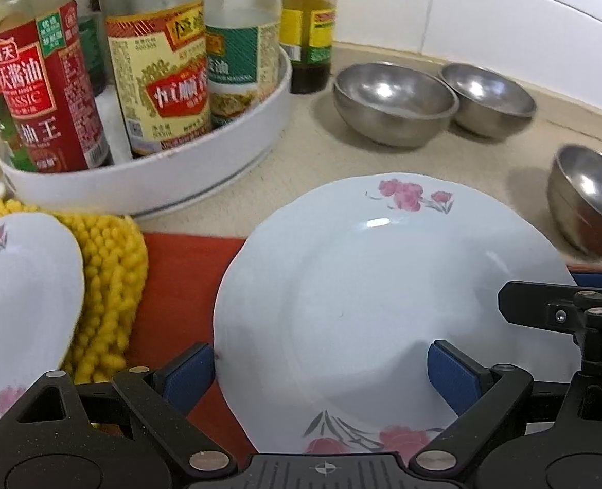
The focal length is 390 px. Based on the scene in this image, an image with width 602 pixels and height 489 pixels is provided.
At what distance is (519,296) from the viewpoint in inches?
5.24

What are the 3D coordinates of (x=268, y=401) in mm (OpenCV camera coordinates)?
(-12, 55, 127)

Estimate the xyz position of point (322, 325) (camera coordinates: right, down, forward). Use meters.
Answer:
(0.009, 0.032, 0.152)

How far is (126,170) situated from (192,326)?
4.19 inches

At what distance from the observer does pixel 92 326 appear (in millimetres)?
193

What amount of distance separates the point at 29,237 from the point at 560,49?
0.58 m

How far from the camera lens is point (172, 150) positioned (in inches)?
9.11

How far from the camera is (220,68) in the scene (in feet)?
0.83

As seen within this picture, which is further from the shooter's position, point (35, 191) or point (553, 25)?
point (553, 25)

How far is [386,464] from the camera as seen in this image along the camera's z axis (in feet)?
0.19

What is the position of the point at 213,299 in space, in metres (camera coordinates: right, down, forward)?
(-0.052, 0.032, 0.225)

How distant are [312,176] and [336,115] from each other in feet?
0.34

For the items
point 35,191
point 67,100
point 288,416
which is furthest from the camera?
point 35,191

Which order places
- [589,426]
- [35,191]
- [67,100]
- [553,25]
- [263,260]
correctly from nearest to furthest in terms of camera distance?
[589,426] < [263,260] < [67,100] < [35,191] < [553,25]

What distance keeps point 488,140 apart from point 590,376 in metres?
0.35

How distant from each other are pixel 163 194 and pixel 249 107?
0.09 metres

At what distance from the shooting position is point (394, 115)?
28.7cm

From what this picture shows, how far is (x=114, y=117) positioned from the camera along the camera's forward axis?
0.34m

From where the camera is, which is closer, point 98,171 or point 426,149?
point 98,171

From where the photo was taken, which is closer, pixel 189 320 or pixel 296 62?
pixel 189 320

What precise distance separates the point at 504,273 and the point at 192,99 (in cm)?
20.3

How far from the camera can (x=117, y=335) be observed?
0.631ft

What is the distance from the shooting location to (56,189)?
0.735 feet
